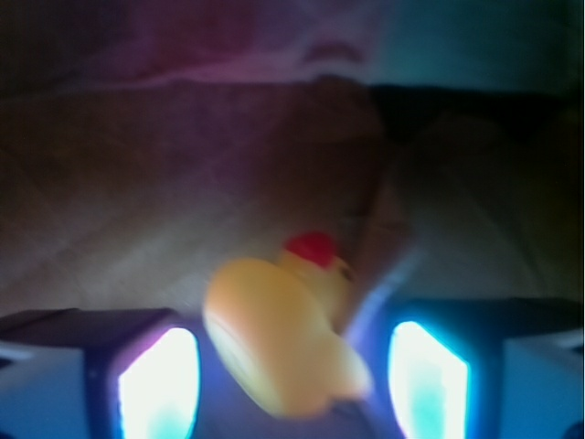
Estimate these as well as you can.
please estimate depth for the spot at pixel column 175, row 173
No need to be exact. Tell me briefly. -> 7 cm.
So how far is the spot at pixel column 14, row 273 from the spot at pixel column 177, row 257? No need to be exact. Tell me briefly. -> Around 4 cm, point to point.
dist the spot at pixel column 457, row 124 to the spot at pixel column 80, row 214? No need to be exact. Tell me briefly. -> Just about 10 cm.
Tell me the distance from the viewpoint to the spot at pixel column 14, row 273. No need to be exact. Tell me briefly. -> Depth: 7 cm.
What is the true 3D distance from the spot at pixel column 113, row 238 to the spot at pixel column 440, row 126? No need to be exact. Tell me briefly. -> Just about 9 cm.
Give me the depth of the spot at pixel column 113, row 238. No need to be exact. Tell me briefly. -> Estimated at 7 cm.
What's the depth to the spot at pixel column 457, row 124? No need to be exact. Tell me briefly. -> Looks like 8 cm.
